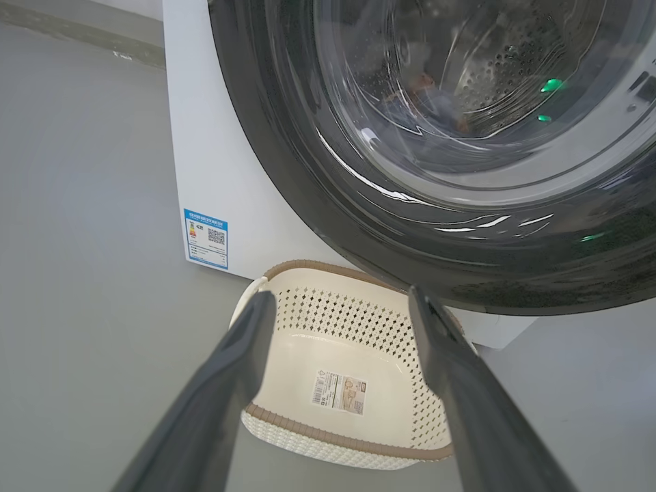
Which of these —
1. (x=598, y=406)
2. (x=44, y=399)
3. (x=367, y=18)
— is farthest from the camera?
(x=598, y=406)

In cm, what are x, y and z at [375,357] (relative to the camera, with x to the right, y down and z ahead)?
(7.4, 17.6, 52.4)

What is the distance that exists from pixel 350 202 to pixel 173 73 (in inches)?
9.12

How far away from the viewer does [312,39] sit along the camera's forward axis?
12.06 inches

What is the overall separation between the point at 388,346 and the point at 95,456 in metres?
0.385

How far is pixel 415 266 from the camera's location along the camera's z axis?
34.8cm

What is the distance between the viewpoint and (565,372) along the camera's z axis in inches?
22.90

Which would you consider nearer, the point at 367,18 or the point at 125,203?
the point at 367,18

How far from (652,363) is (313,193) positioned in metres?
0.823

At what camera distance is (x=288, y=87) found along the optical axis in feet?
1.043

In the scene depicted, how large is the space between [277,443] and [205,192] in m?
0.321

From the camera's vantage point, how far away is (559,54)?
0.947 feet

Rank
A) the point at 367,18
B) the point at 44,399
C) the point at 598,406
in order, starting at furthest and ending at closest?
the point at 598,406 > the point at 44,399 > the point at 367,18

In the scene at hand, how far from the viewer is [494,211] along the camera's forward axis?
1.136 ft

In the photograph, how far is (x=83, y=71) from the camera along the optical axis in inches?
37.39

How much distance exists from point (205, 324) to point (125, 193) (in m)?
0.339

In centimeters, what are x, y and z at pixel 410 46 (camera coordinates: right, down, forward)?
(8.1, -19.8, 32.0)

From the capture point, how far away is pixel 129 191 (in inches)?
26.17

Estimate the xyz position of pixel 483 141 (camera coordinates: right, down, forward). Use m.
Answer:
(0.173, -0.117, 0.358)

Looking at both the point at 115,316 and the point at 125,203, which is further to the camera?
the point at 125,203

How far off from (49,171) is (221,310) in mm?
459

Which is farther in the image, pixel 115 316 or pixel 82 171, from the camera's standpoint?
pixel 82 171

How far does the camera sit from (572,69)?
29.3 centimetres
